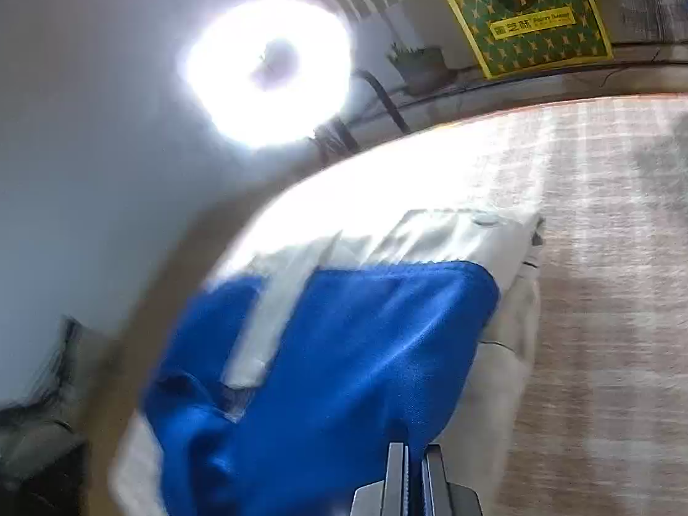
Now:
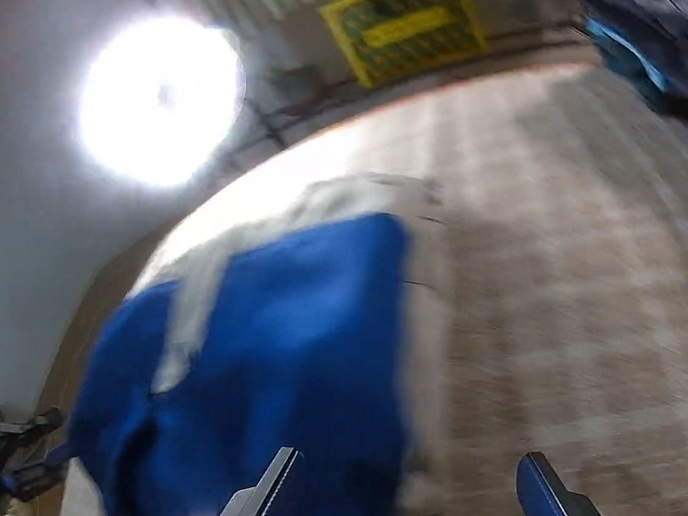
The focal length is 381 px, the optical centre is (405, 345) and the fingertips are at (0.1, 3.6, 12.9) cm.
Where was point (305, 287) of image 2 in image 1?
[383, 330]
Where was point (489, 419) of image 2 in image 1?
[539, 495]
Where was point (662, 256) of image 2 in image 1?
out of view
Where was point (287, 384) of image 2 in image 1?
[352, 420]
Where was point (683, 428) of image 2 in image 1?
out of view
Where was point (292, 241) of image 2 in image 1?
[377, 273]
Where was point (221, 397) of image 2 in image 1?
[288, 412]
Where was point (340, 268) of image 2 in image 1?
[422, 317]
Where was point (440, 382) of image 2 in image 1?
[502, 448]
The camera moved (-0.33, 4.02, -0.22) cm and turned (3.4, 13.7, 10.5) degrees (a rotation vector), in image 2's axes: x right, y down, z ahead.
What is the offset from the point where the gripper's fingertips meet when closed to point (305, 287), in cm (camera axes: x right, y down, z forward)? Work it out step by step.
In image 1: (383, 330)
Lens distortion: small
Without the rotation = (383, 330) rotated by (-3.4, -13.7, -10.5) degrees = (289, 366)
Parallax in y = 366 - 287 = 79 px
Pixels from centre = 366 - 345 = 21 px
Depth = (focal length * move down - pixels from centre * move ahead) / parallax = (381 * 4.02 - 21 * (-0.22)) / 79 = (1531.62 - (-4.62)) / 79 = 1536.24 / 79 = 19.4 cm
Right of the camera: about -5.3 cm
Down from the camera: about -3.0 cm
Offset = (right, down, depth) - fingertips = (-5.3, -3.0, 19.4) - (0.1, 3.6, 12.9) = (-5.4, -6.6, 6.5) cm
Would closing now pinch that exact spot? no
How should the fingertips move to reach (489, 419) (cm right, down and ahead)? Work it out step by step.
In image 1: (539, 495)
Lens distortion: too large to triangulate
Estimated depth: about 18.5 cm
Right of the camera: about 4.2 cm
Down from the camera: about 3.7 cm
Offset = (right, down, depth) - fingertips = (4.2, 3.7, 18.5) - (0.1, 3.6, 12.9) = (4.1, 0.1, 5.6) cm
Would closing now pinch that exact spot? no
